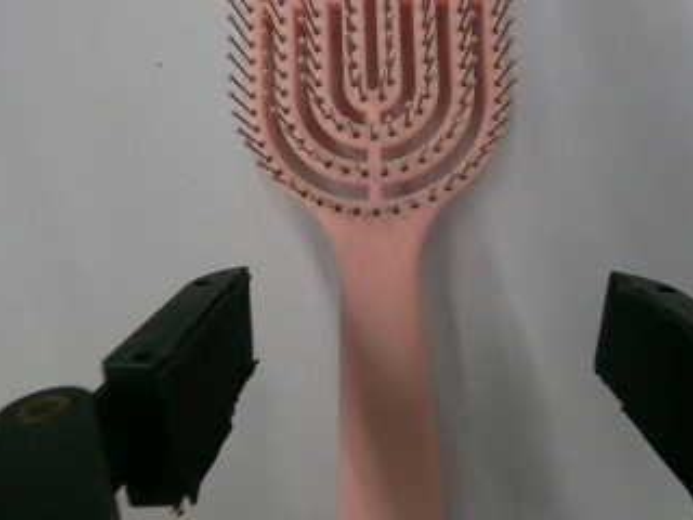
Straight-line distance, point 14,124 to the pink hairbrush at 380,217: 4.6 in.
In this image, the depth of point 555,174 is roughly 5.2 in.
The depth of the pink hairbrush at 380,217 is 4.6 in.
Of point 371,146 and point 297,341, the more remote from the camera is point 297,341.
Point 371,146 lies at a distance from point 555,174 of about 2.2 in.
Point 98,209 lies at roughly 5.8 in from the camera.
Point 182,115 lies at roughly 5.6 in from the camera.
